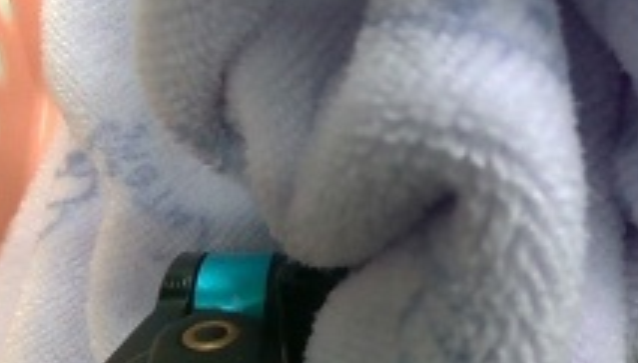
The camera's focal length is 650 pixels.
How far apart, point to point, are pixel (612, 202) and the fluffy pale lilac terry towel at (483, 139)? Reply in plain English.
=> The direct distance between pixel (612, 202) and the fluffy pale lilac terry towel at (483, 139) works out to 2.4 cm.
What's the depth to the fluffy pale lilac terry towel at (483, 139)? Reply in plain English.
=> By my estimate, the fluffy pale lilac terry towel at (483, 139) is 5.1 cm from the camera.
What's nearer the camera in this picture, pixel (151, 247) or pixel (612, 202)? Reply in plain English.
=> Between pixel (151, 247) and pixel (612, 202), the lens is nearest to pixel (612, 202).
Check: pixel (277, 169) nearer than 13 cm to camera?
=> yep
